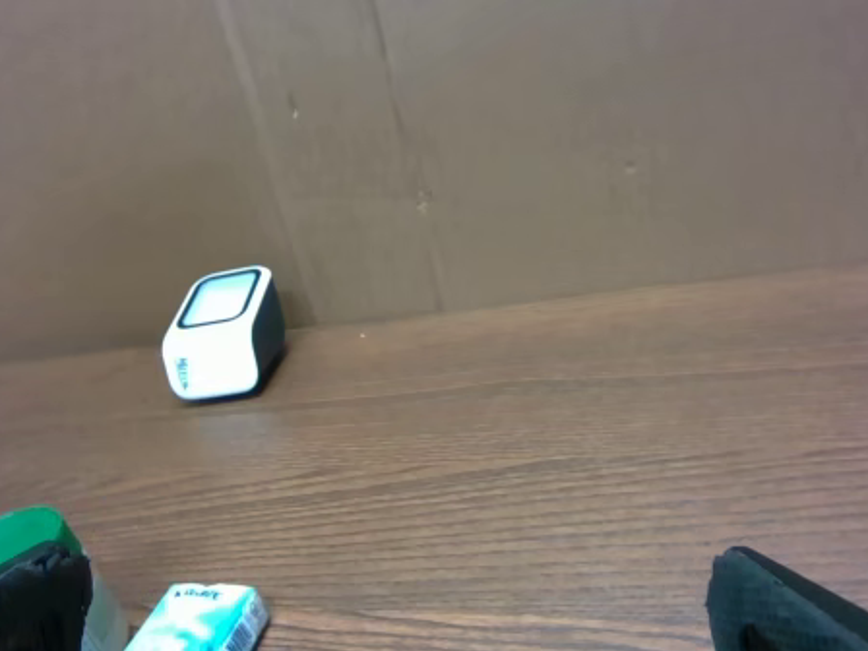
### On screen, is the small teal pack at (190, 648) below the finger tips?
yes

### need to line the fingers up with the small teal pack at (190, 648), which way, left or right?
left

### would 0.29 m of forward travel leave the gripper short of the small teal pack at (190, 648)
no

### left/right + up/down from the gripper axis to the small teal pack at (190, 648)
0.105 m left and 0.181 m down

